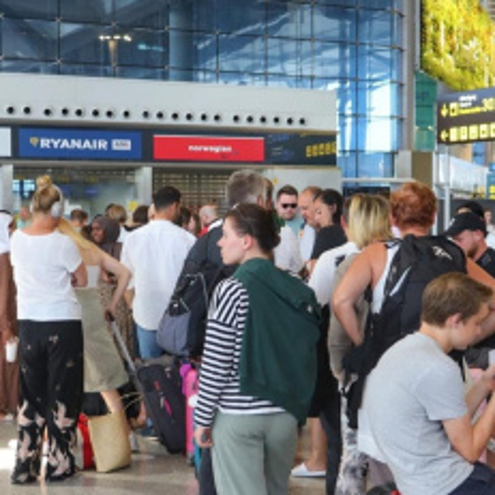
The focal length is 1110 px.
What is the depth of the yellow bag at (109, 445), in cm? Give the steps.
Edges: (106, 414), (116, 470)
Physical size ~ 36.5 cm
Size in the image = sqrt((116 - 106)**2 + (470 - 414)**2) = 57 px
Depth = focal length * physical size / size in the image = 1110 * 36.5 / 57 = 710.8 cm
